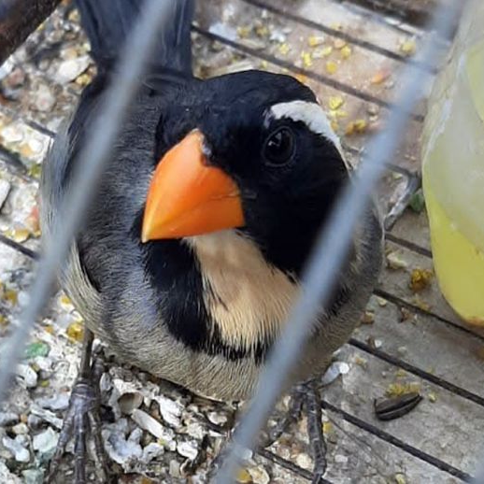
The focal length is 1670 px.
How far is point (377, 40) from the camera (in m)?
0.44
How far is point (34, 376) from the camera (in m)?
0.39
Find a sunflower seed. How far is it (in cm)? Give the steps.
Pixel: (396, 405)
Opposite edges: (376, 413), (421, 397)
Apparent span = sqrt((421 - 376)^2 + (413 - 397)^2) = 48 px
Physical span ≈ 1.1 cm
Depth = focal length * physical span / apparent span = 1670 * 1.1 / 48 = 38.3 cm
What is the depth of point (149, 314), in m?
0.33
